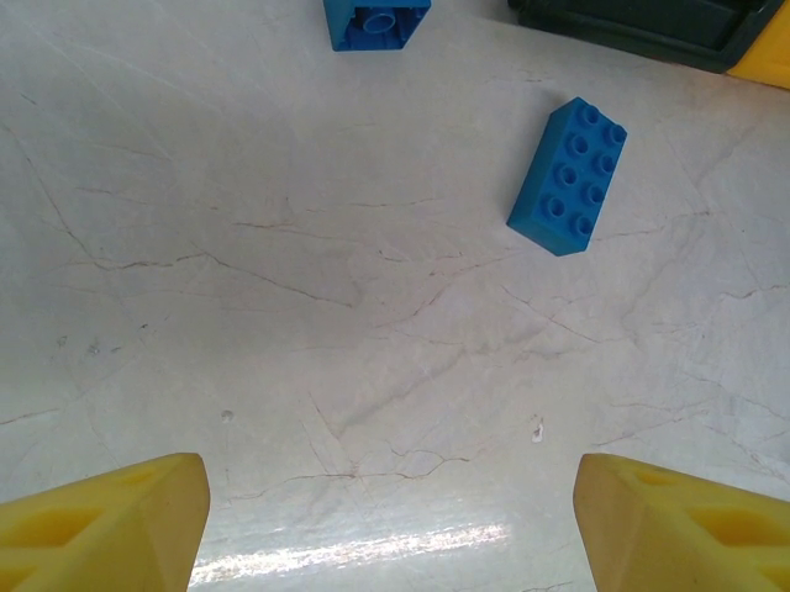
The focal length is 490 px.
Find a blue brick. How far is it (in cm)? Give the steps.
Pixel: (561, 200)
Edges: (542, 245), (597, 110)
Size in the image = √((597 − 542)² + (245 − 110)²) = 146 px
Real size ≈ 6.5 cm
Distance from the camera = focal length × real size ÷ size in the image = 490 × 6.5 ÷ 146 = 21.8 cm
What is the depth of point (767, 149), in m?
0.29
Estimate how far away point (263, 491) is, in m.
0.18
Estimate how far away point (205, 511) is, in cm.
9.3
